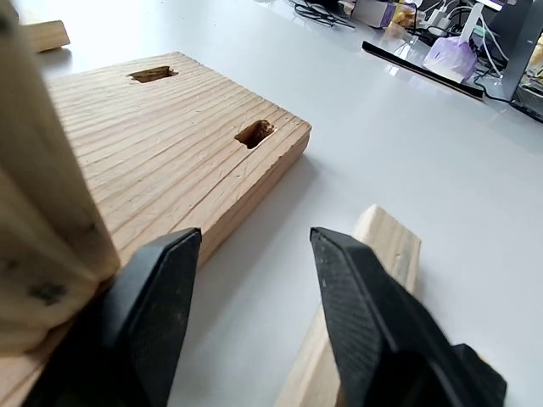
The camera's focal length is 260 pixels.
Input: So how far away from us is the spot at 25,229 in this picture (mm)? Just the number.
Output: 46
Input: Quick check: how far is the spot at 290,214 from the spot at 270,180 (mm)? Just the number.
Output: 26
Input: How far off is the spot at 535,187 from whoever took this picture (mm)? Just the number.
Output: 315
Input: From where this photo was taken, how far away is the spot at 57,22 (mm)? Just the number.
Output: 208
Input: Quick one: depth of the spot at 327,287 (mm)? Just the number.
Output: 85
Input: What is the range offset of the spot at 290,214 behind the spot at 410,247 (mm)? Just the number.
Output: 23
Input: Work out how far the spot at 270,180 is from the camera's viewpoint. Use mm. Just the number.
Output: 166
